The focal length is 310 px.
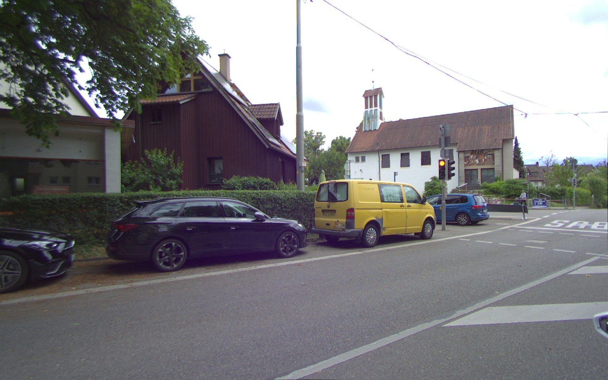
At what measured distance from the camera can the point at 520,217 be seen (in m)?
18.1

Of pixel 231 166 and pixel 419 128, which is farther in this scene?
pixel 419 128

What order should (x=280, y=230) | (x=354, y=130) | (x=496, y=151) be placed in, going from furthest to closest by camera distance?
1. (x=354, y=130)
2. (x=496, y=151)
3. (x=280, y=230)

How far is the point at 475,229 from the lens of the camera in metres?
13.2

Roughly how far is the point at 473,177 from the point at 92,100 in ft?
154

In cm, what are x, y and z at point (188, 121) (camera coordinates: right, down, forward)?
(-610, -353, 1617)

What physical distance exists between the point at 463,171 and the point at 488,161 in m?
3.36

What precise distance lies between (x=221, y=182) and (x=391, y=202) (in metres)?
9.79

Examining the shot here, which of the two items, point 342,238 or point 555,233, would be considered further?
point 555,233

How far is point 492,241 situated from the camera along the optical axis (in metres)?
9.63

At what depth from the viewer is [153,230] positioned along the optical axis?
5.99 m

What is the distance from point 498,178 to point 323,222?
124 feet

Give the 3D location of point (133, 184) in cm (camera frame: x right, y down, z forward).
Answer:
(-776, -35, 1399)

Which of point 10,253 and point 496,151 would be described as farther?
point 496,151

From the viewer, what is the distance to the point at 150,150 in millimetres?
15597

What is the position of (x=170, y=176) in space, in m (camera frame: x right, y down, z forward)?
(-6.15, -0.69, 14.08)

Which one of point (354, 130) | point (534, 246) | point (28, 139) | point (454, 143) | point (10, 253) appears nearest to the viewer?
point (10, 253)

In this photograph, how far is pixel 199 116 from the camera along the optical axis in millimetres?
16604

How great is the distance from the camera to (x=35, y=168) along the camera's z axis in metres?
14.9

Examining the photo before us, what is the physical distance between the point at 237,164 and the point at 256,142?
1518 millimetres

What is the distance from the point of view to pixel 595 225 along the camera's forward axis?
1393 cm

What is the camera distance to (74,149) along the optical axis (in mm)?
11854

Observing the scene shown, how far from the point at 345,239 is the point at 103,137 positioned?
984 centimetres
